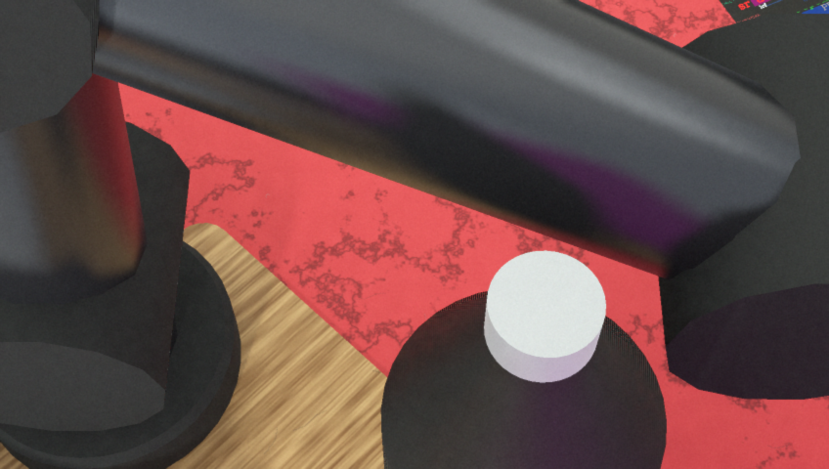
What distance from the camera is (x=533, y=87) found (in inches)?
14.66

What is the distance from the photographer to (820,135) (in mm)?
421

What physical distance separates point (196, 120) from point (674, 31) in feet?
0.959

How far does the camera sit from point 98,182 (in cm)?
44.0

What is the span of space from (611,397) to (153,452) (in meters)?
0.309

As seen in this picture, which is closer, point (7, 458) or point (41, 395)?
point (41, 395)

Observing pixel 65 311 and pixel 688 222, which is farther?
pixel 65 311

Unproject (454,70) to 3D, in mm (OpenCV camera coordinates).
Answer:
(12, -48, 361)

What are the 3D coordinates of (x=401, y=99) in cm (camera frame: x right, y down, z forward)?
(-0.4, -4.0, 36.0)

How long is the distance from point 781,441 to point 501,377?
0.344 m

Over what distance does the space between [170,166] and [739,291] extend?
269 mm

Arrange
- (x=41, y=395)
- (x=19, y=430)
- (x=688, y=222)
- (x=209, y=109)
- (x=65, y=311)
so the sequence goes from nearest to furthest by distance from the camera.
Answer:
(x=209, y=109), (x=688, y=222), (x=65, y=311), (x=41, y=395), (x=19, y=430)

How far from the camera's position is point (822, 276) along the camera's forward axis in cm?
39.4

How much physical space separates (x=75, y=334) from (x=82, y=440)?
0.113 metres

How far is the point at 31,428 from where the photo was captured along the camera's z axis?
0.584 meters

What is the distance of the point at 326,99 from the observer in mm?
357

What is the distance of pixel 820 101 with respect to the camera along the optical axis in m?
0.428

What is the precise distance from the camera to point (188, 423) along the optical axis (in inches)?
23.16

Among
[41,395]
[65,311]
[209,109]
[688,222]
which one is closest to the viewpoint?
[209,109]

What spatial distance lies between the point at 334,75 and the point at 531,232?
34.0cm

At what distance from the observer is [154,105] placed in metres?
0.720

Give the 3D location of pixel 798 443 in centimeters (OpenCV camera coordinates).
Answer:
(19.3, 10.5, 61.7)

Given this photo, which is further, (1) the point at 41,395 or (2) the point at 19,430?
(2) the point at 19,430
